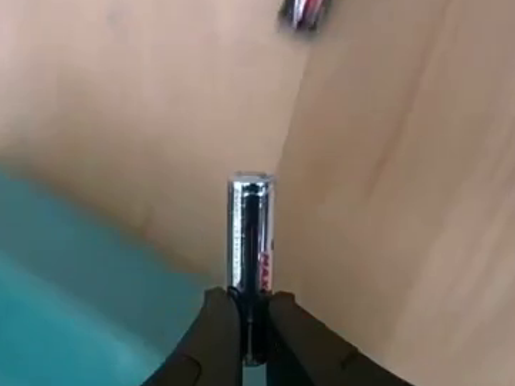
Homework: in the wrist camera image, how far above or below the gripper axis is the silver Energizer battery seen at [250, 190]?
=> up: 3.2 centimeters
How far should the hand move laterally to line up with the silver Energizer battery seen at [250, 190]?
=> left: 0.3 centimeters
